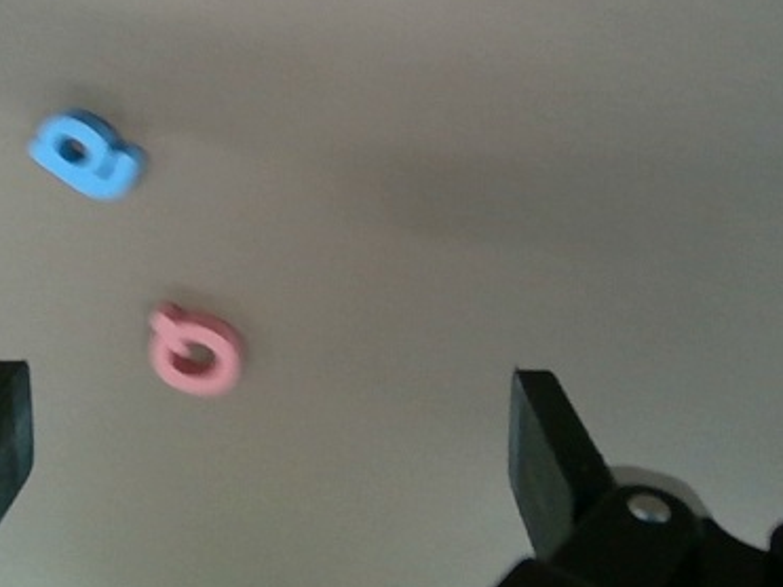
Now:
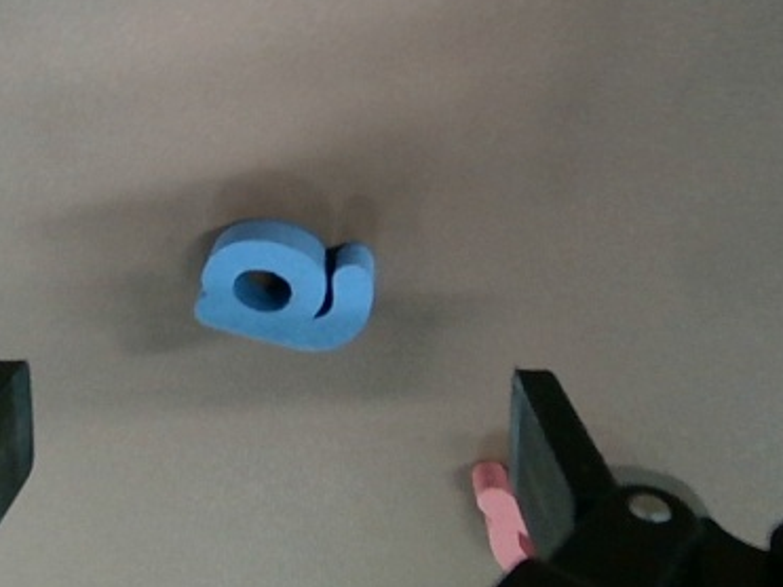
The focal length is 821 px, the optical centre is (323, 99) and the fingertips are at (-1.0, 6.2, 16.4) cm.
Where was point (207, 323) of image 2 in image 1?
[33, 157]
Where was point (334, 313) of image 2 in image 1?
[109, 180]
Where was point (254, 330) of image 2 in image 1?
[59, 171]
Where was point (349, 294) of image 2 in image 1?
[122, 172]
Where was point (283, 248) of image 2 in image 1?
[94, 132]
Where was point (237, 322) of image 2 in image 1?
[51, 163]
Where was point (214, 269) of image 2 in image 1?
[48, 128]
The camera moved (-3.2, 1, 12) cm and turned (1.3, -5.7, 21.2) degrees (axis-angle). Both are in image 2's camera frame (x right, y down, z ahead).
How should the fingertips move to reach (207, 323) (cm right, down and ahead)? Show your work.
Same point in image 1: (33, 157)
Lens distortion: small
Without the rotation = (33, 157) rotated by (-1.3, 5.7, -21.2) degrees = (162, 257)
Parallax in y = 257 − 323 = -66 px
Pixels from centre = 257 − 99 = 158 px
Depth = (focal length × move down − pixels from centre × move ahead) ÷ parallax = (821 × 1 − 158 × 12) ÷ (-66) = (821 − 1896) ÷ (-66) = -1075 ÷ (-66) = 16.3 cm
Right of the camera = (x − centre x) × depth ÷ focal length = (207 − 323) × 16.3 ÷ 821 = -2.3 cm
Down from the camera = (y − centre y) × depth ÷ focal length = (323 − 99) × 16.3 ÷ 821 = 4.4 cm
From the fingertips = (right, down, depth) − fingertips = (-2.3, 4.4, 16.3) − (-1.0, 6.2, 16.4) = (-1.3, -1.8, -0.1) cm
If I closed now, would that point be between the fingertips? maybe
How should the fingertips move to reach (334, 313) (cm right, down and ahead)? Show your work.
Same point in image 1: (109, 180)
Lens distortion: small
Without the rotation = (109, 180) rotated by (-1.3, 5.7, -21.2) degrees = (238, 253)
Parallax in x = 238 − 334 = -96 px
Pixels from centre = 238 − 323 = -85 px
Depth = (focal length × move right − pixels from centre × move ahead) ÷ parallax = (821 × (-3.2) − (-85) × 12) ÷ (-96) = (-2627.2 − (-1020)) ÷ (-96) = -1607.2 ÷ (-96) = 16.7 cm
Right of the camera = (x − centre x) × depth ÷ focal length = (334 − 323) × 16.7 ÷ 821 = 0.2 cm
Down from the camera = (y − centre y) × depth ÷ focal length = (313 − 99) × 16.7 ÷ 821 = 4.4 cm
From the fingertips = (right, down, depth) − fingertips = (0.2, 4.4, 16.7) − (-1.0, 6.2, 16.4) = (1.2, -1.8, 0.3) cm
If I closed now, would that point be between the fingertips? maybe
